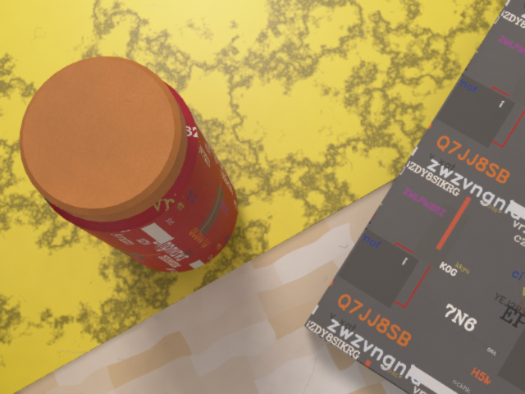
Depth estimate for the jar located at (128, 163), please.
0.282 m

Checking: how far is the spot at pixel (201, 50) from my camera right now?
0.436 m

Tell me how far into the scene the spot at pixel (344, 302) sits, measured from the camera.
0.380 m

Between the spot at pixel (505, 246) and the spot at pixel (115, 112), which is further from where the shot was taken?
The spot at pixel (505, 246)

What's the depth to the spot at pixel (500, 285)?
0.374 m

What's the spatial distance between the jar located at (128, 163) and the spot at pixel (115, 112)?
0.019 m

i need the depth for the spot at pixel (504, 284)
0.374 m

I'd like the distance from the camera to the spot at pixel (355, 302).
0.379 m

